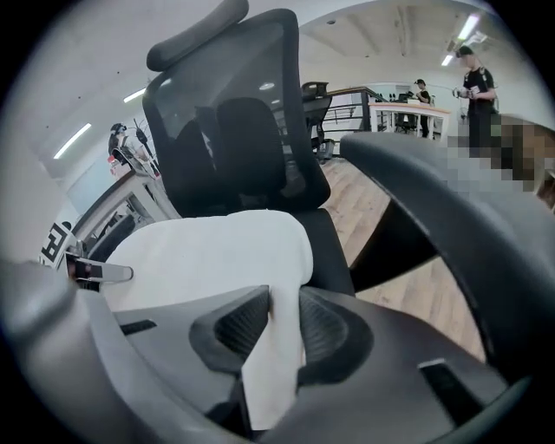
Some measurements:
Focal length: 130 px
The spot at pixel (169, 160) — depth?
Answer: Around 29.9 cm
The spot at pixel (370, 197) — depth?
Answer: Around 97.3 cm
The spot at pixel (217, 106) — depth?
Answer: Around 22.7 cm
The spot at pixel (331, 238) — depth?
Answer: Around 25.6 cm
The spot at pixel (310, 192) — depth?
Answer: Around 30.9 cm
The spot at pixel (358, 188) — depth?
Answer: Around 110.6 cm
